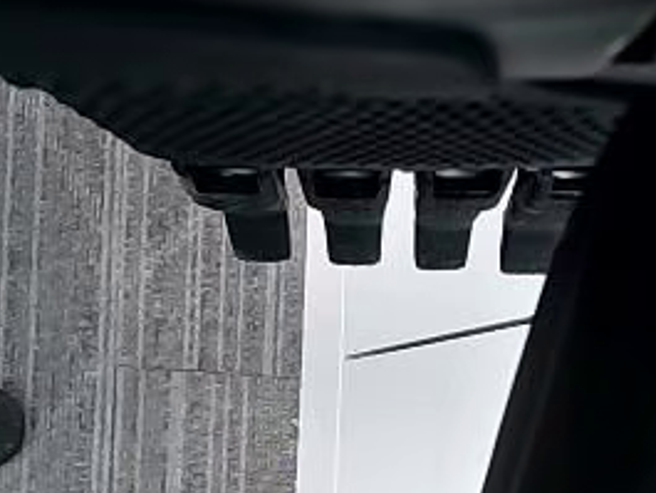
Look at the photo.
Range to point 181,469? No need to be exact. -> About 59 cm.
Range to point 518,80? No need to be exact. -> About 6 cm.
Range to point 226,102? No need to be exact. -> About 8 cm.
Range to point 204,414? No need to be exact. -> About 61 cm.
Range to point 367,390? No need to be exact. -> About 51 cm.
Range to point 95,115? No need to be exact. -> About 8 cm.
